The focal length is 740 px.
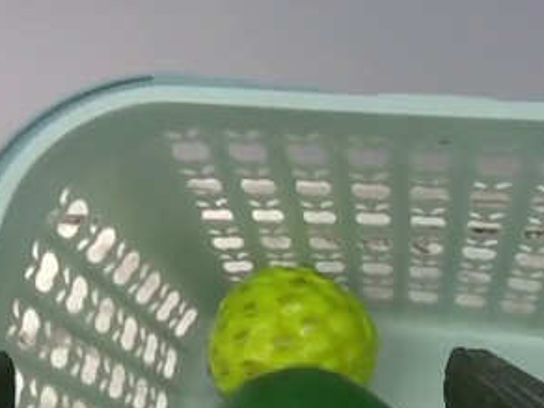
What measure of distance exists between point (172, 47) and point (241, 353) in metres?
0.146

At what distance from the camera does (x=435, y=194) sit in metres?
0.275

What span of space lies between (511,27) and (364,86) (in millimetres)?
74

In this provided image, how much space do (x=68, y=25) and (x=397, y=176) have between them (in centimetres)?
17.3

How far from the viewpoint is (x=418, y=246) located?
0.314 meters

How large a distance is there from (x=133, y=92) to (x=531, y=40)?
16.9cm

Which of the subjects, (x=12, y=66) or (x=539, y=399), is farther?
(x=12, y=66)

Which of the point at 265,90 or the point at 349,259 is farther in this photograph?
the point at 349,259

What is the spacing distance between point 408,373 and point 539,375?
0.207 feet

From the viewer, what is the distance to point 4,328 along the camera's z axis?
0.787 feet

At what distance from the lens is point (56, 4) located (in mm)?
331

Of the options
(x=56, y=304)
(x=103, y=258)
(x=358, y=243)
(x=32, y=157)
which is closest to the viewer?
(x=32, y=157)

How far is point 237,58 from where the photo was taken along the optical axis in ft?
1.148

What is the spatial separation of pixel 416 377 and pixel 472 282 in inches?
2.49

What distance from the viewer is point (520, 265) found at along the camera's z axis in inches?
12.23

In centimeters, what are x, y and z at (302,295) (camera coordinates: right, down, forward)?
(1.3, 4.0, 31.9)

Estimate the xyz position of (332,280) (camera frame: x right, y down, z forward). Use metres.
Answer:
(0.029, 0.037, 0.354)

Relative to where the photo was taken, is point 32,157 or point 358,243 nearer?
point 32,157

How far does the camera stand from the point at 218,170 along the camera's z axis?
285mm

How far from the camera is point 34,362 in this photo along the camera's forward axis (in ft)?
0.843

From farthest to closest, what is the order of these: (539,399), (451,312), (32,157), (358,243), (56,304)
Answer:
1. (451,312)
2. (358,243)
3. (56,304)
4. (32,157)
5. (539,399)

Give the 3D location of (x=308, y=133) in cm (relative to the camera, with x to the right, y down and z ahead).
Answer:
(1.2, -2.4, 25.6)

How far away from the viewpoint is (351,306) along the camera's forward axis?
32.6cm
